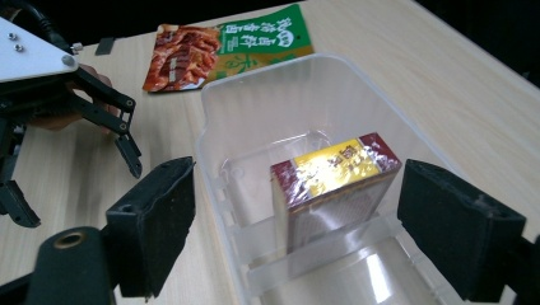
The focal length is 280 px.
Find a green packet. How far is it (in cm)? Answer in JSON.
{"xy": [201, 55], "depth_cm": 38.6}
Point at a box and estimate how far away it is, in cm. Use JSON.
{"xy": [330, 183], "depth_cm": 12.5}
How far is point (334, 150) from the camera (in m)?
0.135
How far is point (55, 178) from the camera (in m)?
0.285
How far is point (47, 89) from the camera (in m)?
0.215
